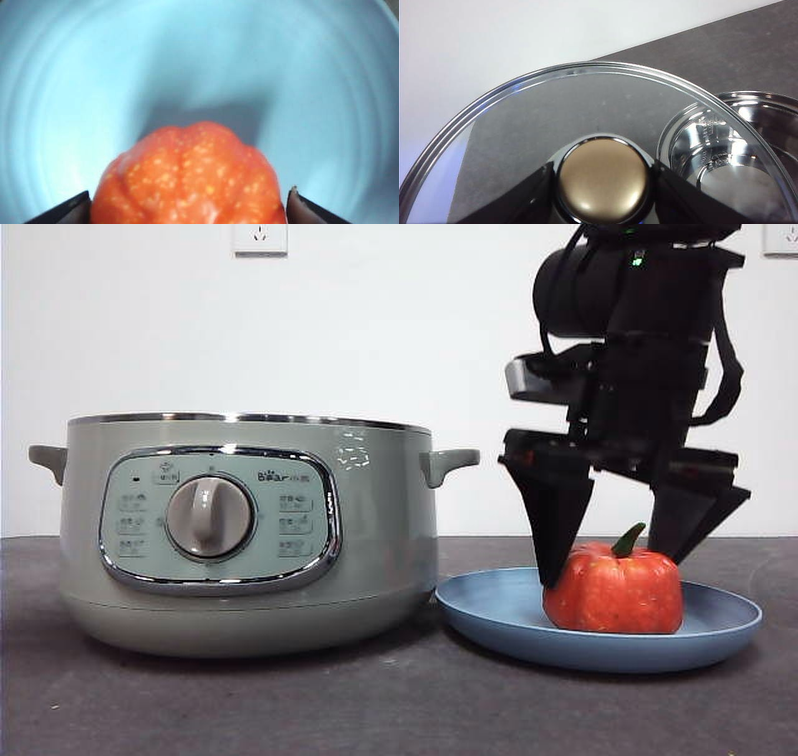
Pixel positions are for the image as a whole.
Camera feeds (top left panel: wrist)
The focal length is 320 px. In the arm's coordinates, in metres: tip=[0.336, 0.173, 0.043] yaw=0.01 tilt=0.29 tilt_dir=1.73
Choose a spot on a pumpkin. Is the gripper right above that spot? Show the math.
Pumpkin: at (188, 209)
Spot straight below the gripper: (189, 199)
Error right in the picture ≈ 0.001 m
Error up in the picture ≈ 0.004 m
Picture right, in the arm's axes = (cos(yaw), sin(yaw)) = (cos(0.01), sin(0.01)) = (1.000, 0.010)
Picture up, in the arm's axes = (-sin(yaw), cos(yaw)) = (-0.010, 1.000)
Move = error right * picture right + error up * picture up = 0.001 * (1.000, 0.010) + 0.004 * (-0.010, 1.000) = (0.001, 0.004) m
Goal = tip + move = (0.336, 0.173) + (0.001, 0.004) = (0.337, 0.177) m
Distance to move = sqrt(0.001^2 + 0.004^2) = 0.004 m
Lined up (within 0.02 m)? 0.004 < 0.02, so yes
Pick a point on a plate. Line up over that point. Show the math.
Plate: at (62, 73)
Spot straight below the gripper: (189, 199)
Error right in the picture ≈ -0.061 m
Error up in the picture ≈ 0.053 m
Picture right, in the arm's axes = (cos(yaw), sin(yaw)) = (cos(0.01), sin(0.01)) = (1.000, 0.010)
Picture up, in the arm's axes = (-sin(yaw), cos(yaw)) = (-0.010, 1.000)
Move = error right * picture right + error up * picture up = -0.061 * (1.000, 0.010) + 0.053 * (-0.010, 1.000) = (-0.062, 0.052) m
Goal = tip + move = (0.336, 0.173) + (-0.062, 0.052) = (0.274, 0.225) m
Distance to move = sqrt((-0.062)^2 + 0.052^2) = 0.081 m
Lined up to begin with (within 0.02 m)? 0.081 >= 0.02, so no
